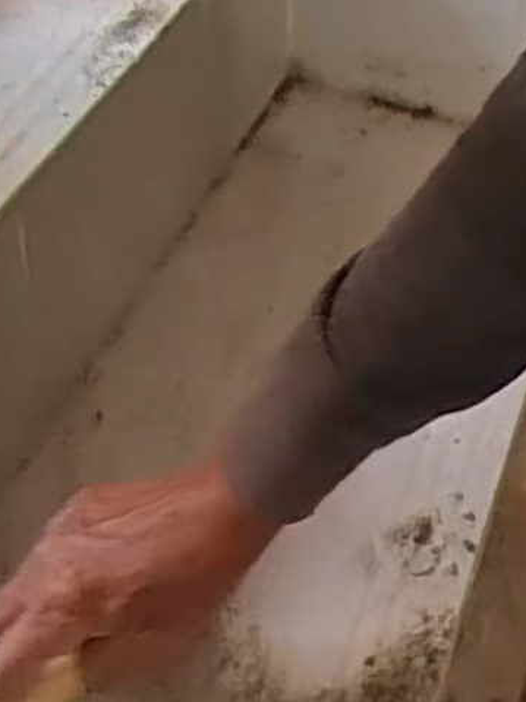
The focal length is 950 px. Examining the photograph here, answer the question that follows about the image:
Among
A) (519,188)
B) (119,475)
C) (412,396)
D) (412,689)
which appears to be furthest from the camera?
(119,475)

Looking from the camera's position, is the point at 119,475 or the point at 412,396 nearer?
the point at 412,396

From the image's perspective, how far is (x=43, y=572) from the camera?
41.5 cm

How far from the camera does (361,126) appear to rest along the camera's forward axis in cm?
78.2

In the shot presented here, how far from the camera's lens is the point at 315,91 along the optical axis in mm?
788

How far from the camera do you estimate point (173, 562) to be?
1.343 ft

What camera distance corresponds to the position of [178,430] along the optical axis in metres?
0.62

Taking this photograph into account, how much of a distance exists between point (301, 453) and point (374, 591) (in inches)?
7.37

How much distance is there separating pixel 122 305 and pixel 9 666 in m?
0.30

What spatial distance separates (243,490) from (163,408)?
0.743ft

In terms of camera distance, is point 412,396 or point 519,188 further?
point 412,396

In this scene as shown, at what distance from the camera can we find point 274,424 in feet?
1.31

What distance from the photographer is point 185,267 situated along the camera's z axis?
2.273ft

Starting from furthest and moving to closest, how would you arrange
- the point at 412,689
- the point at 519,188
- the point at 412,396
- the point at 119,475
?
1. the point at 119,475
2. the point at 412,689
3. the point at 412,396
4. the point at 519,188

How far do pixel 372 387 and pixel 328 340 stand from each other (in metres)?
0.03

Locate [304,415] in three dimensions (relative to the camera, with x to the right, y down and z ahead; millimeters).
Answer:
(17, 26, 389)

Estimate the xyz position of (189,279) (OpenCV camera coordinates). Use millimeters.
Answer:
(-51, -52, 687)

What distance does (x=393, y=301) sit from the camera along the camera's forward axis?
1.223 ft

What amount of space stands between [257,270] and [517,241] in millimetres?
366

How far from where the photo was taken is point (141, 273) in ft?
2.21

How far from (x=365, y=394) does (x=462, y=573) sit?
21.0 centimetres

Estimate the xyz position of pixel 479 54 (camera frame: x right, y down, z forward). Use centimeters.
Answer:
(17.9, -24.4, 76.3)
